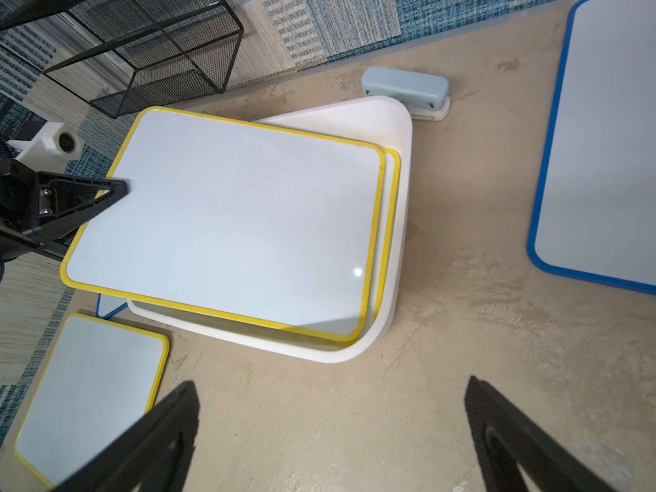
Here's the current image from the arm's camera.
**Operator check: the box located at (396, 238) left or right of TCP?**
right

**how far away is the box located at (396, 238) from the camera in this shot
Use inches.**
9.0 inches

